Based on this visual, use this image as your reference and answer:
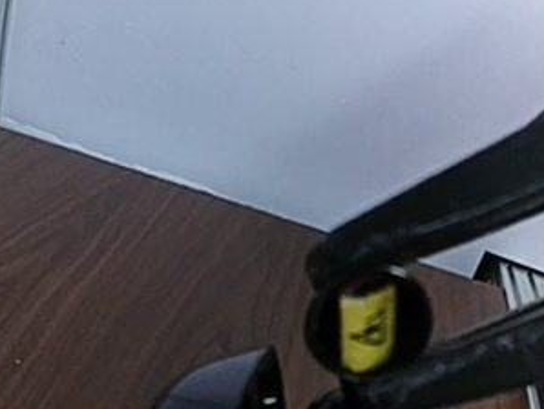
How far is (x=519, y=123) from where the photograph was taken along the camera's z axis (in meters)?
0.670

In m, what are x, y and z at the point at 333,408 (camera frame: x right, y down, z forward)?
(0.008, 0.029, 0.084)

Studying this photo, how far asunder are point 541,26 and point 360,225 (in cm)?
65.8

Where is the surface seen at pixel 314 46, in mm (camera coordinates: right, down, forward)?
(47, -182, 692)

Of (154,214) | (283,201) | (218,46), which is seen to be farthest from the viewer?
(283,201)

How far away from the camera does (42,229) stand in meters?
0.572

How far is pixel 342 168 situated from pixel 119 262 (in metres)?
0.305

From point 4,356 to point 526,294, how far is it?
57.2 centimetres

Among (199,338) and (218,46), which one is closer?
(199,338)

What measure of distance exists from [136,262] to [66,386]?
0.574 feet

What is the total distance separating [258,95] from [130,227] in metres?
0.228

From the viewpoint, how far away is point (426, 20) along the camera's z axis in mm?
653

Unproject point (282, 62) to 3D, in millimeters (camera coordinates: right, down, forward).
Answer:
(10, -165, 706)

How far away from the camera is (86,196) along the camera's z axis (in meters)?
0.649

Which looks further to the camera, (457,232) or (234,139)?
(234,139)

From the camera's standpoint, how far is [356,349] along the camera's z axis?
7.1 centimetres

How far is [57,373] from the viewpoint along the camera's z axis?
0.410 m

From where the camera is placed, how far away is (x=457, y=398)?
0.063 metres

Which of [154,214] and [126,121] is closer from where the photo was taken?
[154,214]

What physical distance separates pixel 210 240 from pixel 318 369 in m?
0.200

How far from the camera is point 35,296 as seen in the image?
47.8cm

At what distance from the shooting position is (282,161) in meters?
0.750

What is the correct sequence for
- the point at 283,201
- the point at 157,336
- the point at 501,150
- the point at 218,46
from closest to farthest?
1. the point at 501,150
2. the point at 157,336
3. the point at 218,46
4. the point at 283,201
